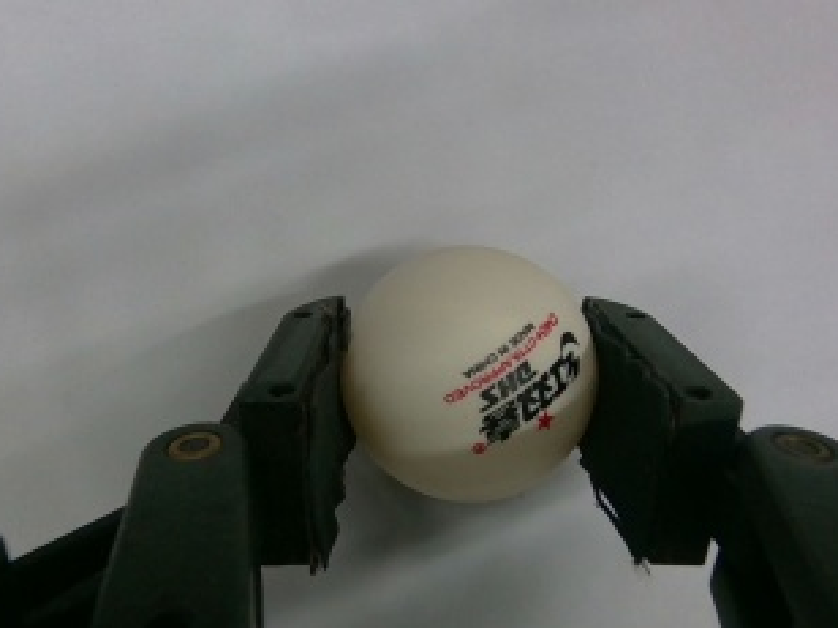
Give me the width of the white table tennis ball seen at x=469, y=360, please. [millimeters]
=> 32
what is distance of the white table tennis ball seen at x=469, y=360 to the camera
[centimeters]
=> 6.8
